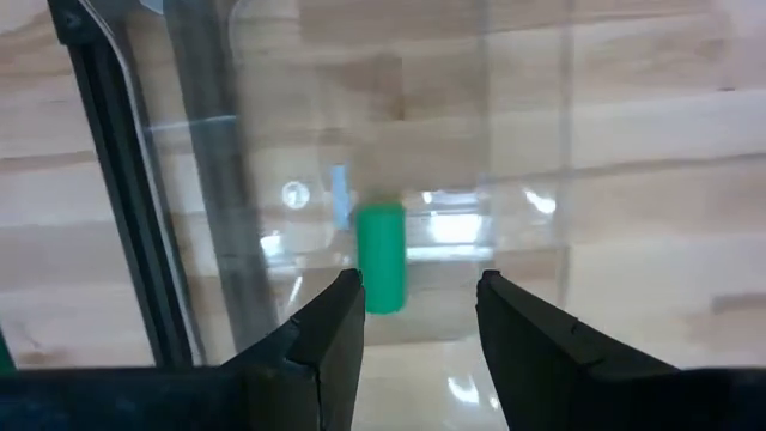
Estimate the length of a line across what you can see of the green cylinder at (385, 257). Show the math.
Real span ≈ 2.6 cm
Opposite edges: (358, 259), (404, 256)
Span in pixels = √((404 - 358)² + (259 - 256)²) = 46 px
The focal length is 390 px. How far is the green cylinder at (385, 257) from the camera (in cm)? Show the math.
Depth = focal length × real span / span in pixels = 390 × 2.6 / 46 = 22.0 cm
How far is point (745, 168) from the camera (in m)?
0.233
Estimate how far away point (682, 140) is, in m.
0.229
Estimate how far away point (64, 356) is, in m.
0.273
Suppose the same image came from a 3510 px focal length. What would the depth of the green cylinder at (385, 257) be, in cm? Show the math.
Depth = focal length × real span / span in pixels = 3510 × 2.6 / 46 = 198.4 cm
